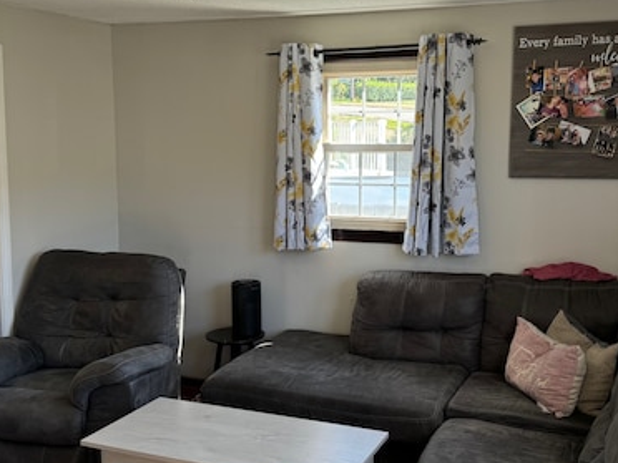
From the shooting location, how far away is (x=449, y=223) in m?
4.00

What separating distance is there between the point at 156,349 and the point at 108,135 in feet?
5.86

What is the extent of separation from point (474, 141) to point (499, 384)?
130 cm

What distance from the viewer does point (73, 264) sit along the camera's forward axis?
164 inches

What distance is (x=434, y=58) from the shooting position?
3.93 m

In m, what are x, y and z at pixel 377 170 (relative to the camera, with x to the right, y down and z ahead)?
(0.40, -0.36, 4.33)

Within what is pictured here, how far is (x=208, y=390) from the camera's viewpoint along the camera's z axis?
142 inches

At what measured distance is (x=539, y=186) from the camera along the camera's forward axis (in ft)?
12.8

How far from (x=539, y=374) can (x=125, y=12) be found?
2.99 m

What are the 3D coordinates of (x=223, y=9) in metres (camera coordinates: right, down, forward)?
(-0.47, -1.22, 4.11)

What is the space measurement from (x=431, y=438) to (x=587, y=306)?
45.7 inches

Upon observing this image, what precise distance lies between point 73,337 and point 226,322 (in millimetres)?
1019

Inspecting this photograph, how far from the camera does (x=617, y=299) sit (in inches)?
140

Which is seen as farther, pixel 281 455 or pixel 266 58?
pixel 266 58

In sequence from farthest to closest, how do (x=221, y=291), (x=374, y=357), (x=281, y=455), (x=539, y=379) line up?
(x=221, y=291), (x=374, y=357), (x=539, y=379), (x=281, y=455)

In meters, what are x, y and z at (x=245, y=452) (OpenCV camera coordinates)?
(-0.23, 0.80, 2.68)

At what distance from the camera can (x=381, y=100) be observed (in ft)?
14.0

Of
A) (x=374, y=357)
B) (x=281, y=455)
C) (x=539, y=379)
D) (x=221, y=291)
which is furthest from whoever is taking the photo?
(x=221, y=291)

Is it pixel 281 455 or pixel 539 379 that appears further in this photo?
pixel 539 379

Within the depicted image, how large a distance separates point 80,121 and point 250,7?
134 cm

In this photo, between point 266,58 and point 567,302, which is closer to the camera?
point 567,302

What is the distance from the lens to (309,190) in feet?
14.0

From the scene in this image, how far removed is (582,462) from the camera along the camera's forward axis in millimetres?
2490
